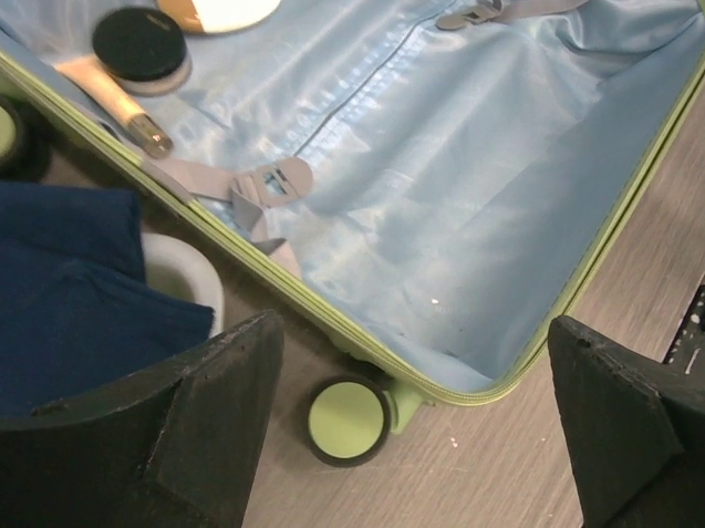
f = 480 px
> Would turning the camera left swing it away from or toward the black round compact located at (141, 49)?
Toward
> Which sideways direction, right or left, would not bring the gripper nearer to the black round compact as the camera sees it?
Right
